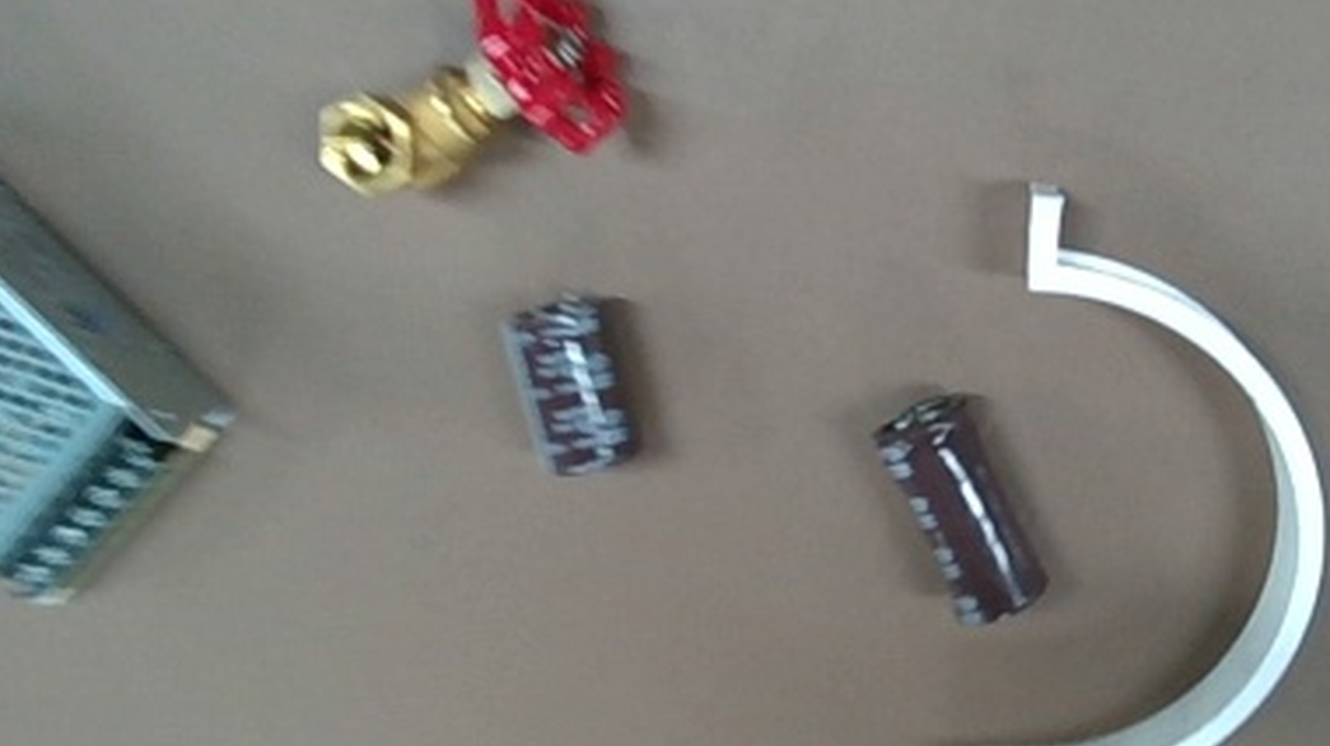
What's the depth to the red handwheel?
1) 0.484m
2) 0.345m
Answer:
2
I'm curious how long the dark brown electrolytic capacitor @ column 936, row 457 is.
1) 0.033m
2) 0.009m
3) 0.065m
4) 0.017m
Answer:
3
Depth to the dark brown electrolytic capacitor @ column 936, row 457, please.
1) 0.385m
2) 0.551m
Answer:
1
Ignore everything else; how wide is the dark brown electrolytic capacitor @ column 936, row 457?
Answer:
0.025m
